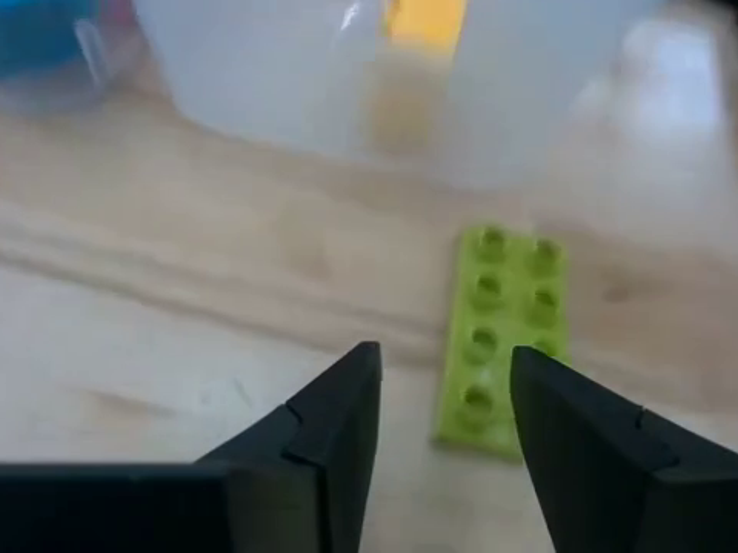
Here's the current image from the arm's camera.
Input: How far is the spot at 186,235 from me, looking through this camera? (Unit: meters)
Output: 0.141 meters
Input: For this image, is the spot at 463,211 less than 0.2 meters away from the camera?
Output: Yes
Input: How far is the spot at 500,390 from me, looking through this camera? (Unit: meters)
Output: 0.118 meters
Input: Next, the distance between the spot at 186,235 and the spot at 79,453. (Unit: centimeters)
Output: 5.9 centimeters
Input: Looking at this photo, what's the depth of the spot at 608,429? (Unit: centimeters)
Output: 6.6 centimeters
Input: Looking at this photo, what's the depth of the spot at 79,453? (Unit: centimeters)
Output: 11.2 centimeters
